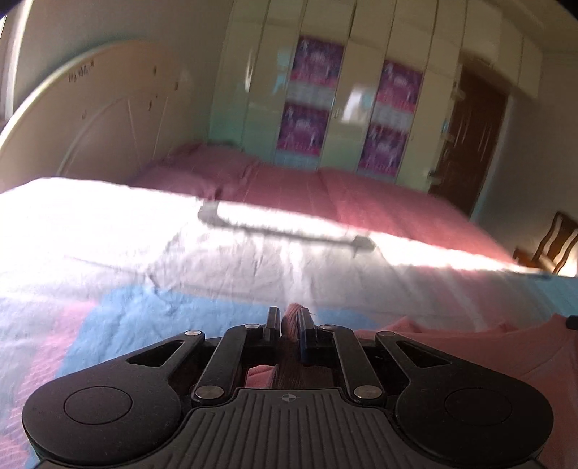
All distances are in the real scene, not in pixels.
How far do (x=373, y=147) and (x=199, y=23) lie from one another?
5.780ft

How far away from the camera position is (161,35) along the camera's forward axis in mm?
840

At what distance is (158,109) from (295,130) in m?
1.371

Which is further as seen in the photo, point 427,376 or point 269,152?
point 269,152

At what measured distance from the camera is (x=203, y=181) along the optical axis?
104.1cm

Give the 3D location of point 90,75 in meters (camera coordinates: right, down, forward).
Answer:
(-0.529, -0.471, 0.472)

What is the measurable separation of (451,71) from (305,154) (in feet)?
5.676

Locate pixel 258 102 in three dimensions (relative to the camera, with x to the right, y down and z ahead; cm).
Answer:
(-24.9, -122.6, 200.2)

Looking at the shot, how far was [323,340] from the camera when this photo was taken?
0.101 m

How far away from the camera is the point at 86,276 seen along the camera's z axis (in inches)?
8.31

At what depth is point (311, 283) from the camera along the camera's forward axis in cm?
28.3

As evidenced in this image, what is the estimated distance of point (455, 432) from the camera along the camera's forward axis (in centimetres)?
4.3

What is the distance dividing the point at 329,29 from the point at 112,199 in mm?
2306

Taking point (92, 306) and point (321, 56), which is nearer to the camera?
point (92, 306)

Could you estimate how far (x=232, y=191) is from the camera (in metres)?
1.103

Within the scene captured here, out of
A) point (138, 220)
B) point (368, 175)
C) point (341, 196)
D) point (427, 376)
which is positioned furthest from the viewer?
point (368, 175)

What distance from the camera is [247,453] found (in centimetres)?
4.4
